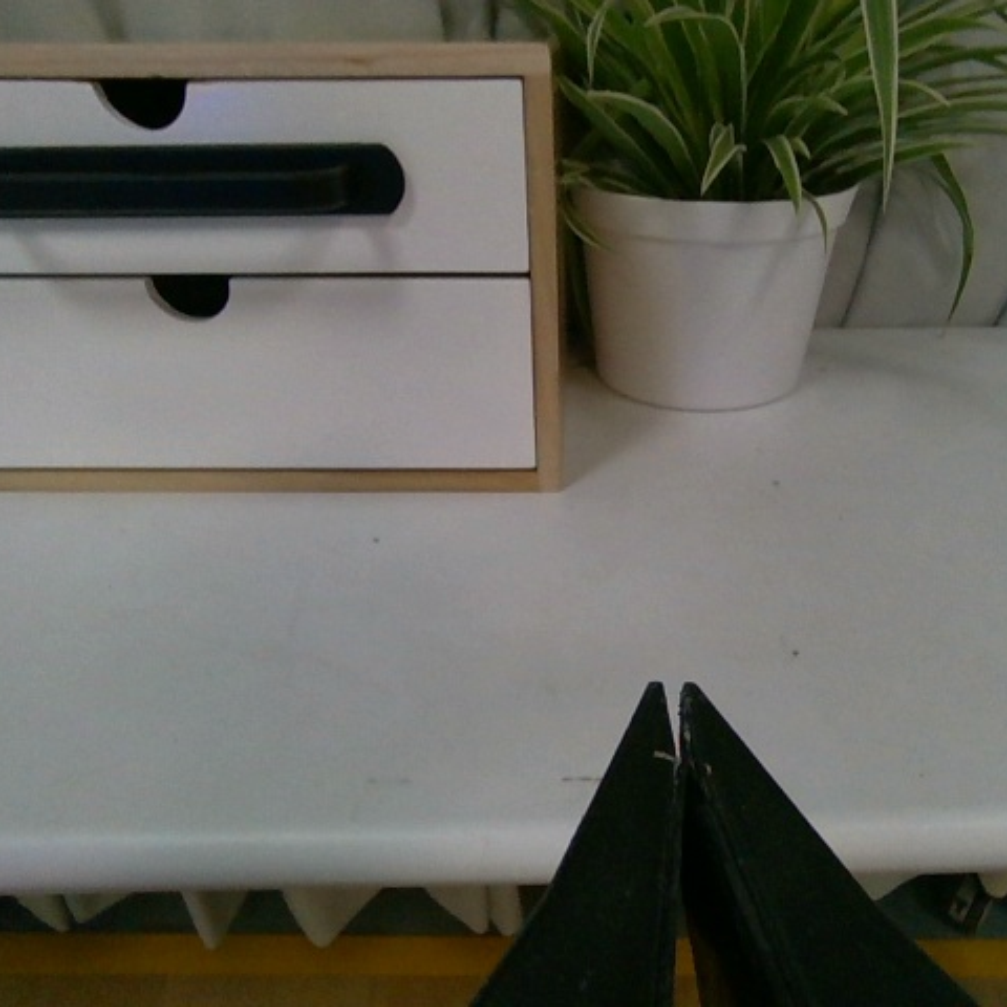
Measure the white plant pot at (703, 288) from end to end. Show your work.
Actual size ≈ 14.1 cm
Edge pixels: (590, 300), (817, 300)
Size in the image = 817 - 590 = 227 px
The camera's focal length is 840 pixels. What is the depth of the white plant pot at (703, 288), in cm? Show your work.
Depth = focal length · actual size / size in the image = 840 · 14.1 / 227 = 52.2 cm
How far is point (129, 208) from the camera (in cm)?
34.3
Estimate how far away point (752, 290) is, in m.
0.485
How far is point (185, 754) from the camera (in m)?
0.297
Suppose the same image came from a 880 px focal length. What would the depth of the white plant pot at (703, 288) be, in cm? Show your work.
Depth = focal length · actual size / size in the image = 880 · 14.1 / 227 = 54.7 cm
